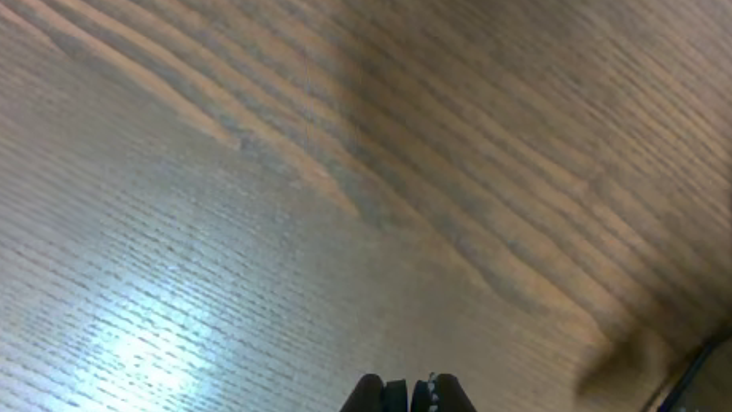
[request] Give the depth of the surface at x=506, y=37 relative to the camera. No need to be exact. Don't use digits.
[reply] two hundred thirty-seven millimetres
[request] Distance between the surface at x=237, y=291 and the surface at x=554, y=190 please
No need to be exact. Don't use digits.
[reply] one hundred fifty-five millimetres
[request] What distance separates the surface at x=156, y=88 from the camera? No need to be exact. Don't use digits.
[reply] two hundred twenty-one millimetres
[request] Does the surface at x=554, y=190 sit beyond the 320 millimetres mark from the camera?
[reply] no
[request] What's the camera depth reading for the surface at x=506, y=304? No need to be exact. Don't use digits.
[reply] two hundred forty-eight millimetres
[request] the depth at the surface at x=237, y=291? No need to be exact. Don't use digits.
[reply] two hundred thirty-one millimetres
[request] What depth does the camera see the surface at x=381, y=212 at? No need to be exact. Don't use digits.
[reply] two hundred thirty-six millimetres
